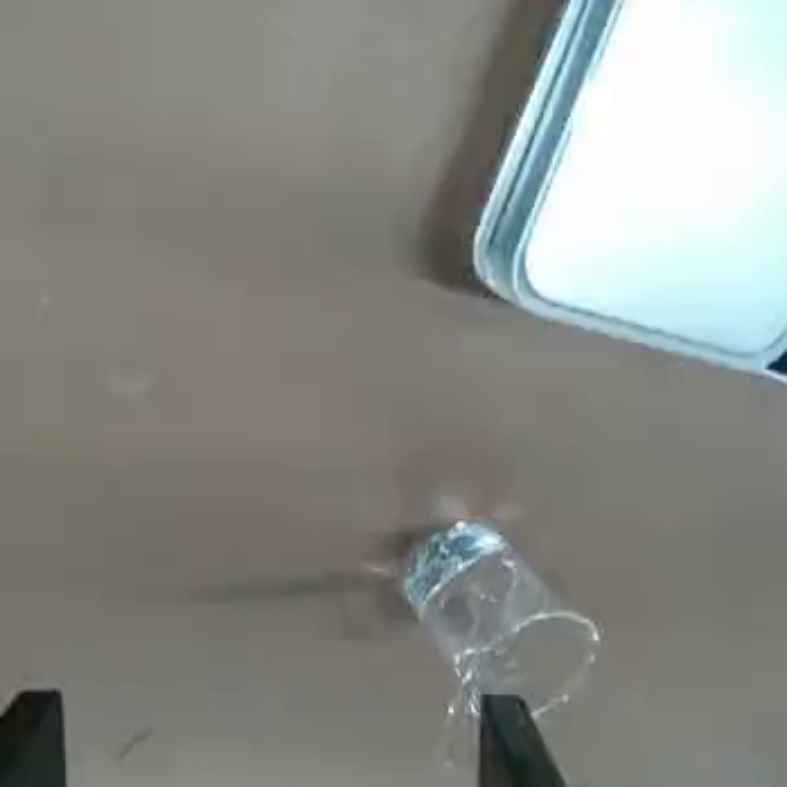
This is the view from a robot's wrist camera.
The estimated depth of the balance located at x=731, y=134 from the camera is 12.2 inches.
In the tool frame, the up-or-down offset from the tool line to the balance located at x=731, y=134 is 5.4 inches up.
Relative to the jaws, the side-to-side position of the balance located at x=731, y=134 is 6.0 inches to the right.
